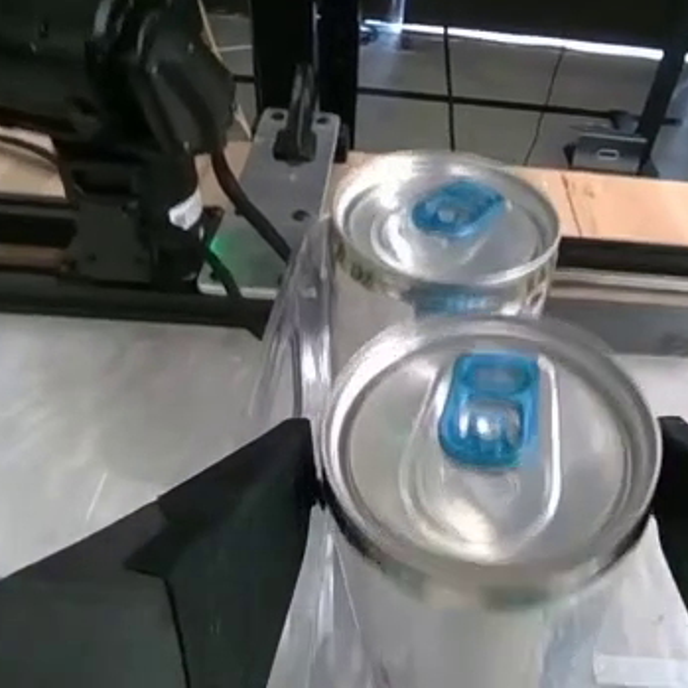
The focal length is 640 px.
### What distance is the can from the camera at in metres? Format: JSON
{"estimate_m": 0.09}

